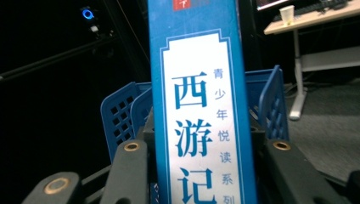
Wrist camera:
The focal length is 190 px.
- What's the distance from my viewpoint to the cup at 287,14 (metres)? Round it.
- 1.2 meters.
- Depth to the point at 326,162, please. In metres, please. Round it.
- 1.1 meters.
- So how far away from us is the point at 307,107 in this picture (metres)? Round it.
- 1.6 meters.
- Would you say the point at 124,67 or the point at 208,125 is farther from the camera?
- The point at 124,67.
